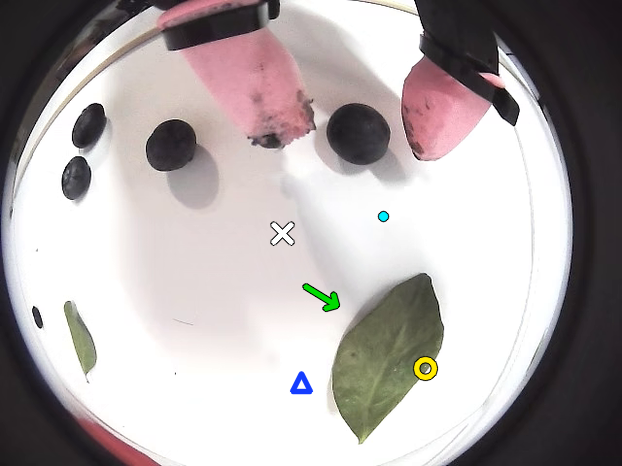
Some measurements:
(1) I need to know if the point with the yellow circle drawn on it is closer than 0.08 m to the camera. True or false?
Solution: false
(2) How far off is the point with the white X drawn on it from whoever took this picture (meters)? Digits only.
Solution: 0.123
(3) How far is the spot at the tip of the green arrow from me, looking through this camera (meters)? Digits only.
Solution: 0.123
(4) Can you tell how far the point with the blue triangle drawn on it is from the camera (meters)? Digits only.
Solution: 0.125
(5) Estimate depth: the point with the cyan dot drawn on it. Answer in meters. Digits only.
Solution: 0.123
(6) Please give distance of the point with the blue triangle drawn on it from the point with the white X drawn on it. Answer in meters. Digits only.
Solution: 0.056
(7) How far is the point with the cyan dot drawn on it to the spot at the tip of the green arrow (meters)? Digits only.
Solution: 0.037
